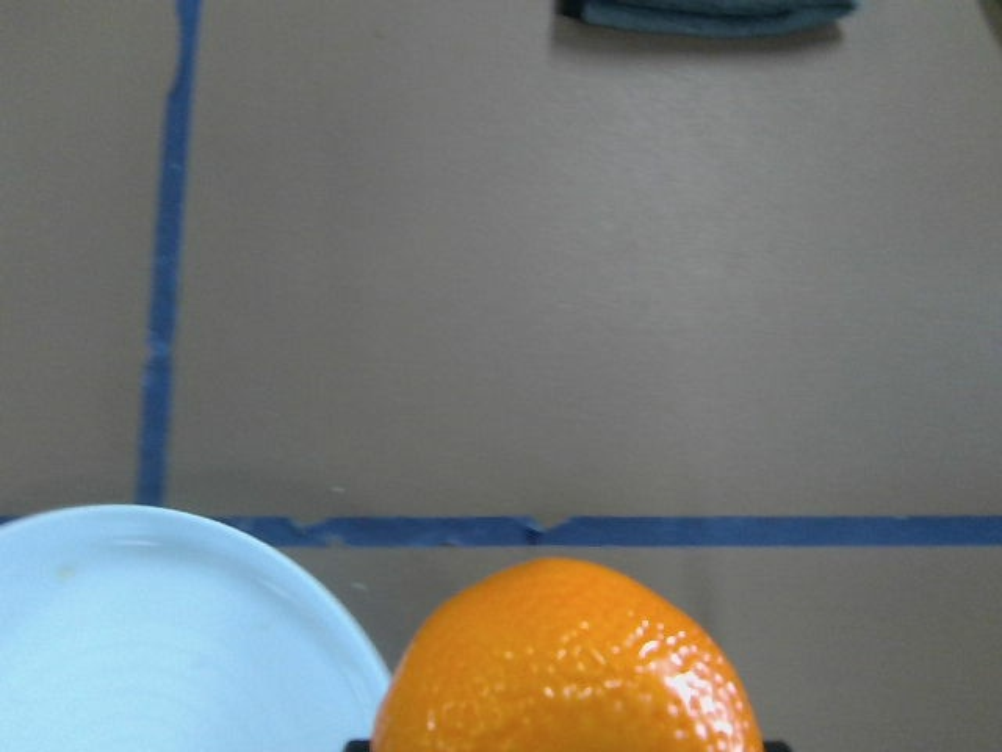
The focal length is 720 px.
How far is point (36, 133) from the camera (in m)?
0.277
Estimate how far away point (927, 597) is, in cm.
24.0
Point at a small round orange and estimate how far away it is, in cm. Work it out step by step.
Position in the image: (486, 669)
Endpoints: (406, 654), (722, 654)
Size in pixels = 722 - 406 = 316 px
True size ≈ 6.9 cm
Depth = focal length × true size / size in pixels = 720 × 6.9 / 316 = 15.7 cm
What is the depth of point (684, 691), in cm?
14.2
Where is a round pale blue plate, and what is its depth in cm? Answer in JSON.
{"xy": [162, 633], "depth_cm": 23.9}
